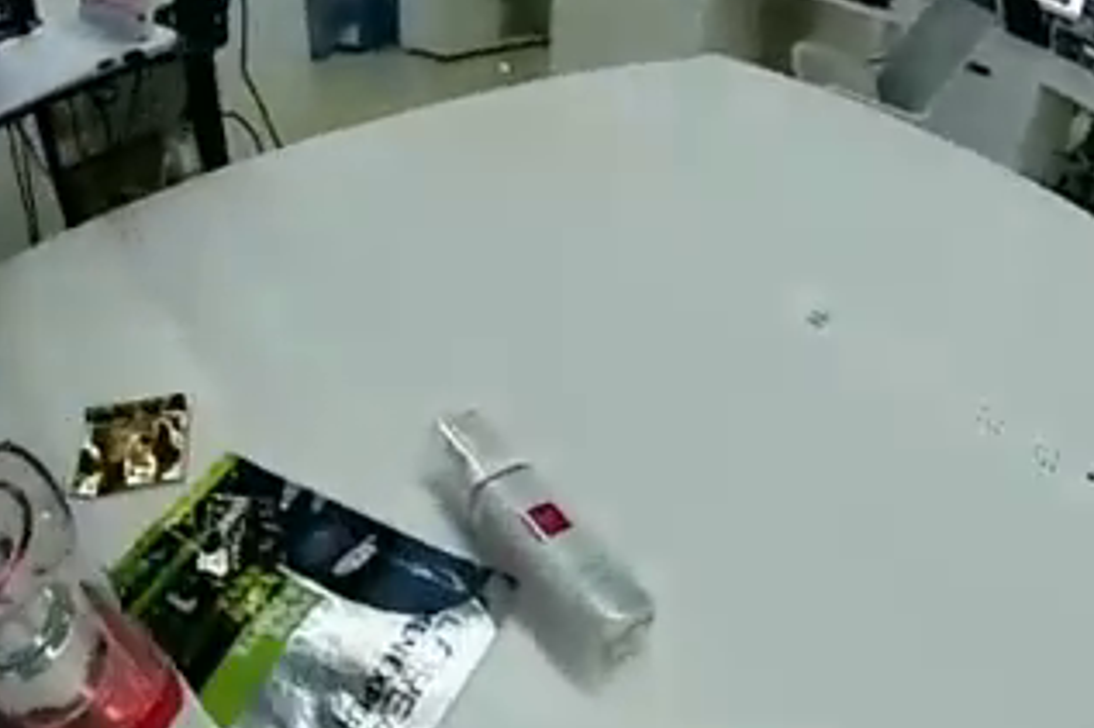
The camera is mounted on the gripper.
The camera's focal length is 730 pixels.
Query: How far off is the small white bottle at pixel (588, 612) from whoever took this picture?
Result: 0.249 meters
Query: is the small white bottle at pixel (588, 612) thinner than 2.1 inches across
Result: yes
